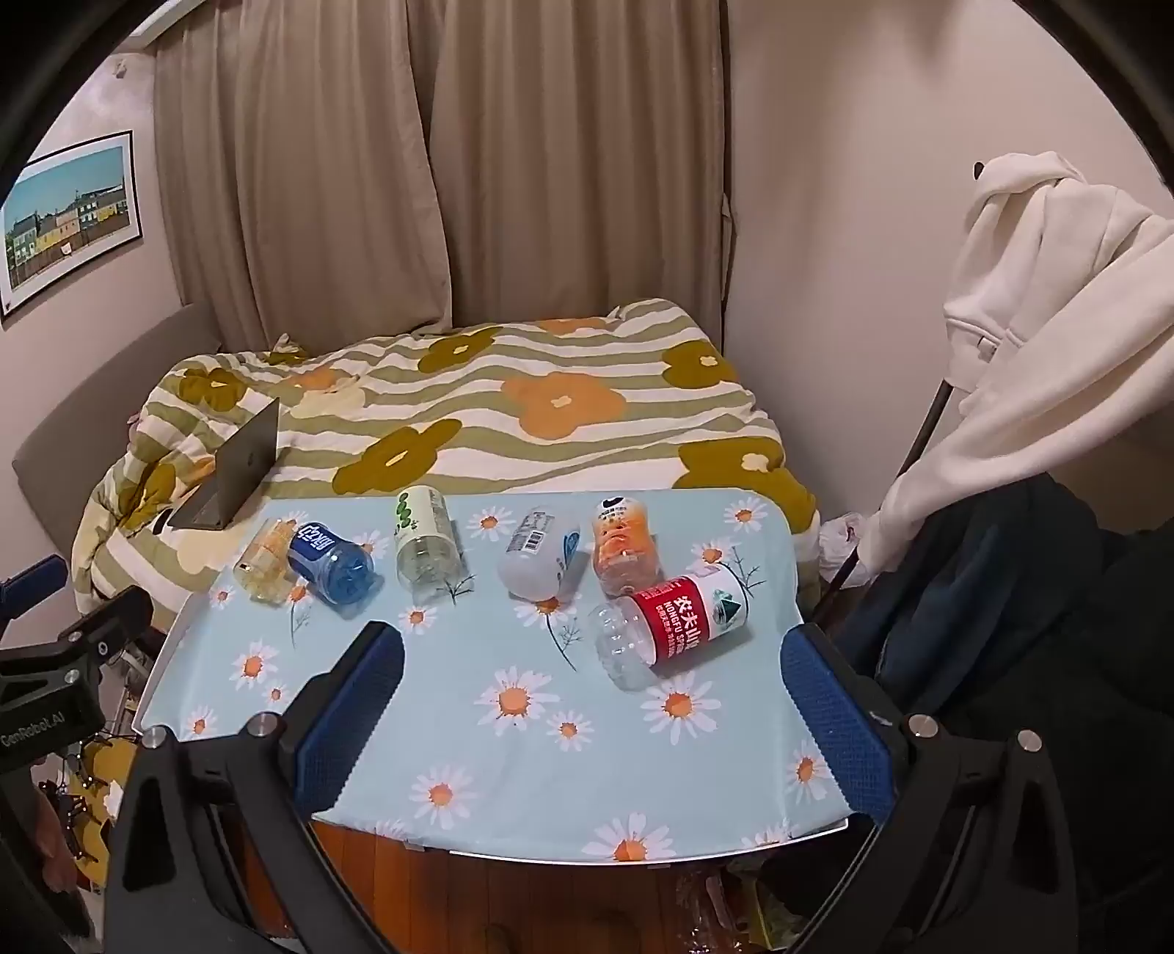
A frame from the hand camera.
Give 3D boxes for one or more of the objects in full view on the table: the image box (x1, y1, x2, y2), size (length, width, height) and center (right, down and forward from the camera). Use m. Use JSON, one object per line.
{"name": "clear plastic bottle", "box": [586, 565, 748, 691], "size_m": [0.132, 0.073, 0.061], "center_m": [0.065, 0.125, 0.355]}
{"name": "clear plastic bottle", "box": [497, 508, 580, 602], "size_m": [0.070, 0.056, 0.060], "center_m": [-0.042, 0.080, 0.420]}
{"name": "clear plastic bottle", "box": [394, 485, 463, 603], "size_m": [0.094, 0.062, 0.063], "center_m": [-0.167, 0.065, 0.444]}

